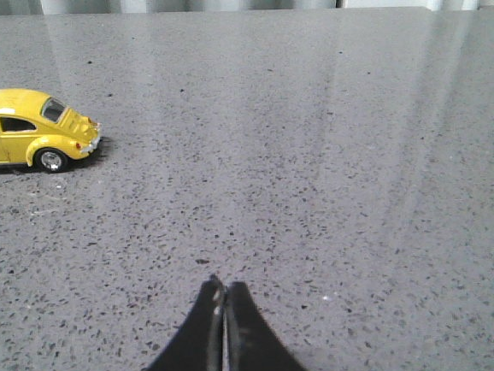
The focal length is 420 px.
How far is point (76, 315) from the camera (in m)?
0.169
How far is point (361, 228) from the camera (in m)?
0.209
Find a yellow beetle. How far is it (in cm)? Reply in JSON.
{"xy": [10, 126], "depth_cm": 24.2}
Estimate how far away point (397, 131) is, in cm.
29.2
